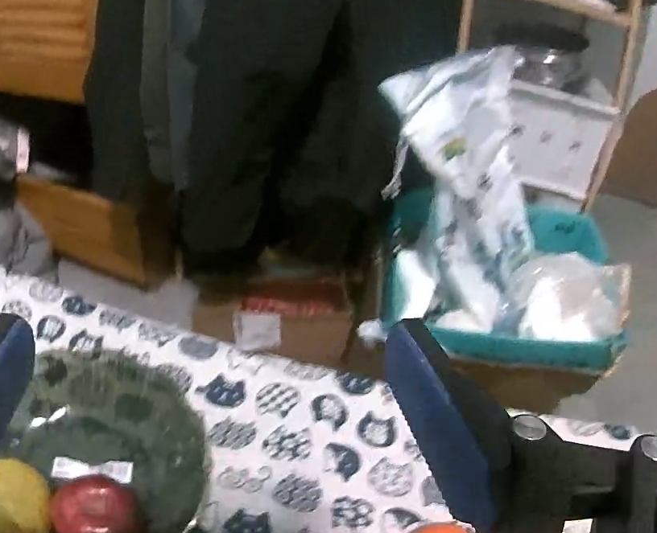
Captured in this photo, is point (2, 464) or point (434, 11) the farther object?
point (434, 11)

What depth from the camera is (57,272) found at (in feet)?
3.311

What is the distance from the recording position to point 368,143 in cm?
63.6

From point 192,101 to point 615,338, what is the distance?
63.4cm

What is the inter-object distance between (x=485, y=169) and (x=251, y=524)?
53.4cm

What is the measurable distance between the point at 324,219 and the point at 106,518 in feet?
1.758

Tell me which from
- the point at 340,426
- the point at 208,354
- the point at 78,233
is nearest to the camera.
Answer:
the point at 340,426

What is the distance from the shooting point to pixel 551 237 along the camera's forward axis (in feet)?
2.547

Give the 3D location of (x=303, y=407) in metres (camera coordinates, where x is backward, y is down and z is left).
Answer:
(-0.444, 0.130, 0.018)

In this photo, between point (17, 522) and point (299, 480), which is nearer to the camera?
point (17, 522)

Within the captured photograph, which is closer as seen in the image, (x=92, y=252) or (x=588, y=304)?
(x=588, y=304)

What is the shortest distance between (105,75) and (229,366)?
0.445 m

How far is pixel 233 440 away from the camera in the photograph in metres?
0.422

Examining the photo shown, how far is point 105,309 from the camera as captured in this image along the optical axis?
19.75 inches

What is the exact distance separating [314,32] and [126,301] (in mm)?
710

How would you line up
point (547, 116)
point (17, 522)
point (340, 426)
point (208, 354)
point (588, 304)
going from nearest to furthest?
point (17, 522), point (340, 426), point (208, 354), point (588, 304), point (547, 116)

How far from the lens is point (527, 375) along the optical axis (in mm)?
622

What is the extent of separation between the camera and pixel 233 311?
83.8cm

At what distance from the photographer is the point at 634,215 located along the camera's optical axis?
59.91 inches

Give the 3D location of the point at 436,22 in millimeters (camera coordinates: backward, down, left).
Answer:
(-659, -345, -175)

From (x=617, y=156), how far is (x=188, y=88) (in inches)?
60.99

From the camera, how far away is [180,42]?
0.547 meters

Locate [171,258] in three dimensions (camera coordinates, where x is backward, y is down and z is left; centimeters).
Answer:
(-102.0, -1.4, 33.2)
